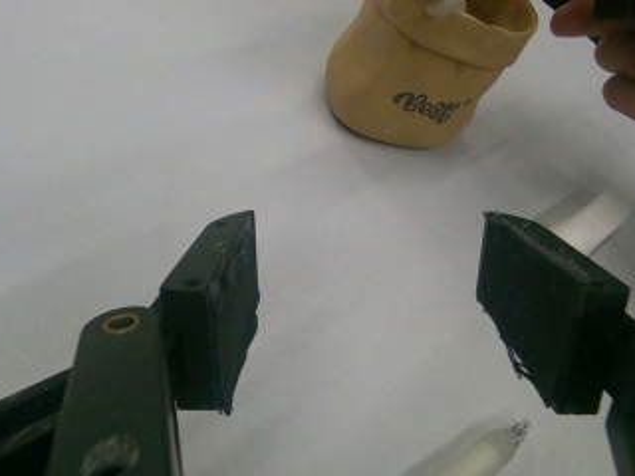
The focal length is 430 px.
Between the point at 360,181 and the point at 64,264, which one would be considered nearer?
the point at 64,264

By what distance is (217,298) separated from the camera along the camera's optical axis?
0.07 metres

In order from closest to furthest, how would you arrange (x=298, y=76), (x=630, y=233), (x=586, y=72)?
(x=298, y=76), (x=630, y=233), (x=586, y=72)

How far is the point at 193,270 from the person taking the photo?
0.08 meters

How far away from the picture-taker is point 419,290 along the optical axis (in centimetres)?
19.0

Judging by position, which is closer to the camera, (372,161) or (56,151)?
(56,151)

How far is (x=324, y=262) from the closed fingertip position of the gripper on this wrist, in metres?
0.07

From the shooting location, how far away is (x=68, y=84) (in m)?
0.19

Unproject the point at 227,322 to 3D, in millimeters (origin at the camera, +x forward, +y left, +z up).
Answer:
(79, 16, -15)

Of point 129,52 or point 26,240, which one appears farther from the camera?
point 129,52

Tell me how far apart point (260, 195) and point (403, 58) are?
0.09 m

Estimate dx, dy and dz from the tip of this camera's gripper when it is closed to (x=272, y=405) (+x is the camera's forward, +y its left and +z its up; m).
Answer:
(0.033, 0.027, -0.054)

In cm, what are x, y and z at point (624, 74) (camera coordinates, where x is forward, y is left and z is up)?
(21.7, -15.8, 8.5)

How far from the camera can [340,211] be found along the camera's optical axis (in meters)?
0.20

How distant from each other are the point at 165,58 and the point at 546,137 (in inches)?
9.96

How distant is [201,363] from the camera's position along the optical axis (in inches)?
2.89

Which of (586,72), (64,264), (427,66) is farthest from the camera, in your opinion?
(586,72)

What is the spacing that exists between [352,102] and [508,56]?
75 millimetres

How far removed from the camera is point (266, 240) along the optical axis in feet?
0.59

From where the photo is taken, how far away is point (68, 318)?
13.9 centimetres

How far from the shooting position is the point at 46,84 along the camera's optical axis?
18.7 cm

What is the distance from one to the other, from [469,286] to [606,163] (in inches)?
7.53

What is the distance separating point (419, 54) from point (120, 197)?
140mm

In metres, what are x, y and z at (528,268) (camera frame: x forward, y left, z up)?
(0.083, -0.041, -0.006)

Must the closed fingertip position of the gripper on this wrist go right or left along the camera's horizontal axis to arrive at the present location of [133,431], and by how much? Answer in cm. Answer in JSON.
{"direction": "left", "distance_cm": 3.3}

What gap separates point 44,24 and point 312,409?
213 millimetres

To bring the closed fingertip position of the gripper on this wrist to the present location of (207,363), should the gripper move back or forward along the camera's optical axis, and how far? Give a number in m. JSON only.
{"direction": "back", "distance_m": 0.038}
